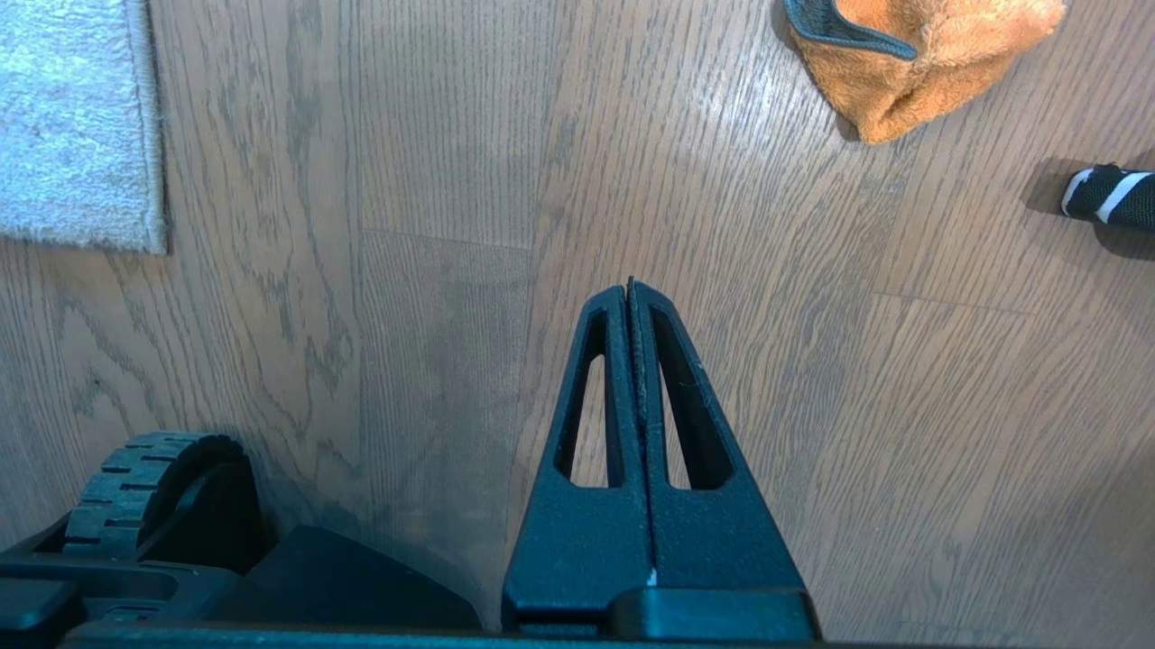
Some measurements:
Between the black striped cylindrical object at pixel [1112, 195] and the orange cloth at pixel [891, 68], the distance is 15.7 cm.
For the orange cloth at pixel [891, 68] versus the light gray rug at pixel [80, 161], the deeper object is the light gray rug.
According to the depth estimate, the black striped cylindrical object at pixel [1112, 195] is 34.0 cm from the camera.
